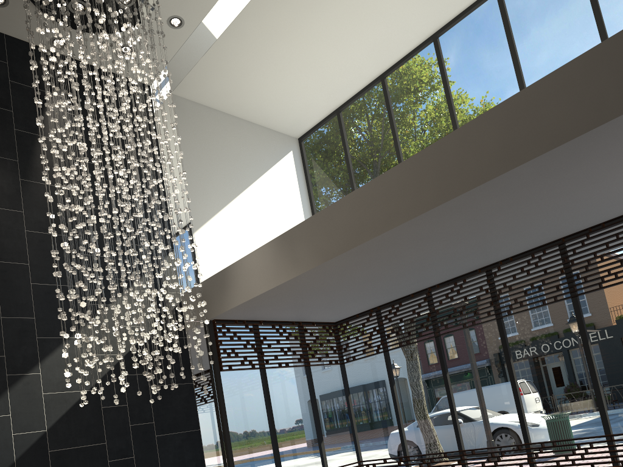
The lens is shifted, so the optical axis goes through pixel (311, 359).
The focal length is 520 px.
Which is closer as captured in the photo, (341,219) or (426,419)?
(341,219)

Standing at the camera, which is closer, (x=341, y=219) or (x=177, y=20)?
(x=341, y=219)

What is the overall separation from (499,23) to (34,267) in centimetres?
587

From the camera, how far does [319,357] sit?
25.1 ft

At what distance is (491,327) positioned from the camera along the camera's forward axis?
6.31 m

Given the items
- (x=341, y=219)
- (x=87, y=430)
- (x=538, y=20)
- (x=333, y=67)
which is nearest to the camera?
(x=341, y=219)

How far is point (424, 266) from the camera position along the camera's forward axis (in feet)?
19.1

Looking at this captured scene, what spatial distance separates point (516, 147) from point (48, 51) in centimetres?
447

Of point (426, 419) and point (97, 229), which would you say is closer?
point (97, 229)

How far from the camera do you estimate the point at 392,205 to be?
14.6ft

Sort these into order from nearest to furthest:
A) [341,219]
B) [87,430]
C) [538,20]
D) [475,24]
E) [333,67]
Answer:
[341,219]
[87,430]
[538,20]
[475,24]
[333,67]

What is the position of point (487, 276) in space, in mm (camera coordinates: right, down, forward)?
(2111, -993, 6310)

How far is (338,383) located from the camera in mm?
7958

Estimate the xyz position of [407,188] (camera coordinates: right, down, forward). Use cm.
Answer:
(79, -142, 435)

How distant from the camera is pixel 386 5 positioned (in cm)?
613

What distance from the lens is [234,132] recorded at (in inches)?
300

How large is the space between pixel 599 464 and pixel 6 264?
629 centimetres

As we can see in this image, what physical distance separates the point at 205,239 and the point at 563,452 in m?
5.00

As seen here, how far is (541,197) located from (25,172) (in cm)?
501

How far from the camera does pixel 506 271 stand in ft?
20.2

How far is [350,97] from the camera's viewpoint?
7.74 m

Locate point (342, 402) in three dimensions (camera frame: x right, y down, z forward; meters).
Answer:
(0.46, 0.65, 7.93)

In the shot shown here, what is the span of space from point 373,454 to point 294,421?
1.36 m
